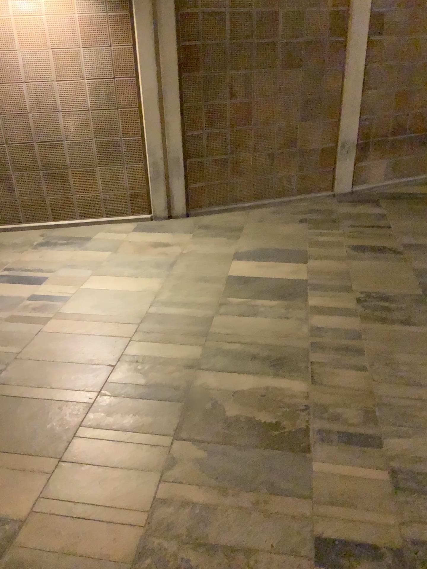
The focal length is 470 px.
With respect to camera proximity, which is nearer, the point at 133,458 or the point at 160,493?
the point at 160,493

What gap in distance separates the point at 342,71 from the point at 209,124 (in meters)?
1.46

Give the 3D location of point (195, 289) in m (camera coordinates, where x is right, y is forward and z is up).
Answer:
(-0.12, 3.40, -0.08)

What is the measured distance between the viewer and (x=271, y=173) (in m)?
4.96

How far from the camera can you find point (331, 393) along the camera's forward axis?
2.34 m

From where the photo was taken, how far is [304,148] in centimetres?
494

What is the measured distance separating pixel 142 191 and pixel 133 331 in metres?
2.11

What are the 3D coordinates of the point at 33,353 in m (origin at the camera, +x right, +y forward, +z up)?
(-1.04, 2.72, -0.43)

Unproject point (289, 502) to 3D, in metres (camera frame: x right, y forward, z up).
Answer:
(0.29, 1.78, -0.85)

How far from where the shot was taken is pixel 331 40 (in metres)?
4.57

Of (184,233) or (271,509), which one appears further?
(184,233)

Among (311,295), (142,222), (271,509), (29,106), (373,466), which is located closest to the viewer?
(271,509)

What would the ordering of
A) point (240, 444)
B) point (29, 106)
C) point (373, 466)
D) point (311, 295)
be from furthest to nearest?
point (29, 106) → point (311, 295) → point (240, 444) → point (373, 466)

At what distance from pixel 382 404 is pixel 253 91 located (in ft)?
10.9

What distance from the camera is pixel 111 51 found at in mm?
4066

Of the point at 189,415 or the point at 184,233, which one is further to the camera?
the point at 184,233

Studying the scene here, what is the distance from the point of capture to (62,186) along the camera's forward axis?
451 centimetres

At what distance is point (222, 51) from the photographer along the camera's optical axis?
14.1ft

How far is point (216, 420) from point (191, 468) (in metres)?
0.30

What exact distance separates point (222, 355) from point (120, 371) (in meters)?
0.57

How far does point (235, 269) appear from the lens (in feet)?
12.1

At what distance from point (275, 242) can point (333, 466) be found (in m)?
2.47

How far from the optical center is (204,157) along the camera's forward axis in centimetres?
468
